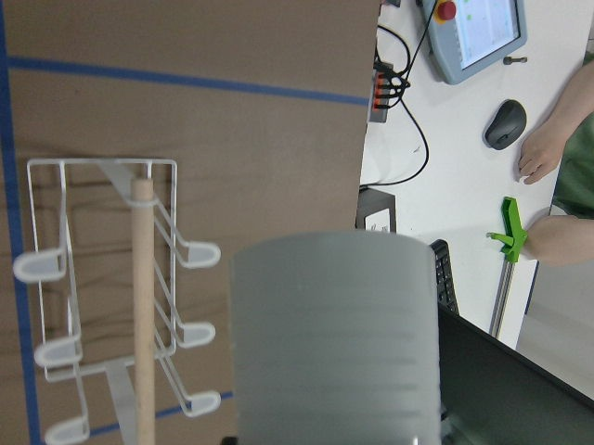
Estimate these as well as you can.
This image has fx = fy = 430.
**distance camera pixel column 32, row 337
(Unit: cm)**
Seen from the camera, pixel column 32, row 337 lies at a depth of 42 cm.

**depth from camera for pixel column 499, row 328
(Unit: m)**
In this image, the depth of pixel column 499, row 328 is roughly 1.07 m.

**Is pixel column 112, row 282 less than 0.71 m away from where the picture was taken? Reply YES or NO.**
YES

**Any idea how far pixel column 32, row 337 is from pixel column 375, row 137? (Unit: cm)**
Pixel column 32, row 337 and pixel column 375, row 137 are 54 cm apart.

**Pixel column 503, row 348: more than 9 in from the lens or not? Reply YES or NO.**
YES

